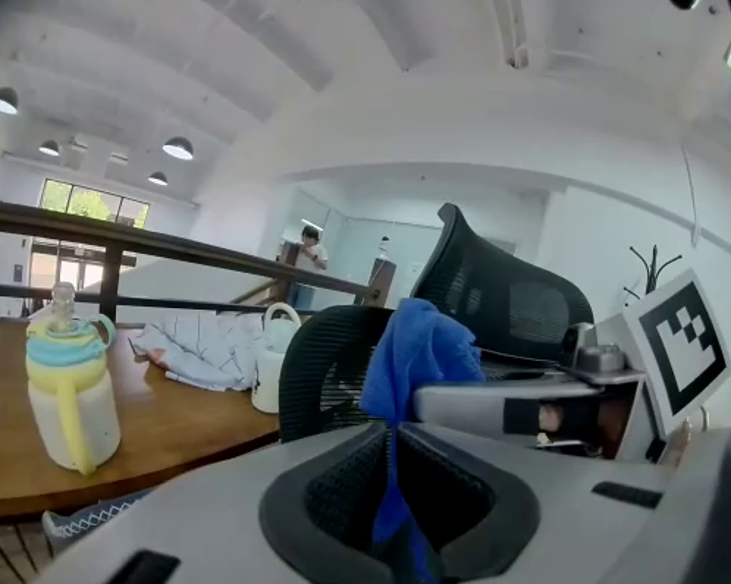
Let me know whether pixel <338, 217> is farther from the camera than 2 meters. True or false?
True.
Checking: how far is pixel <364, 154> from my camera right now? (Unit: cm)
207.4 centimeters.
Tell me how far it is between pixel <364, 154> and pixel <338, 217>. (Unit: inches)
100.7 inches.
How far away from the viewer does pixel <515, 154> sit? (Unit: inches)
51.1 inches.
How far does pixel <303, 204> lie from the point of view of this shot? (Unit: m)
3.933 meters.
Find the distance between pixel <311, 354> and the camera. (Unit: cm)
17.2 centimeters.
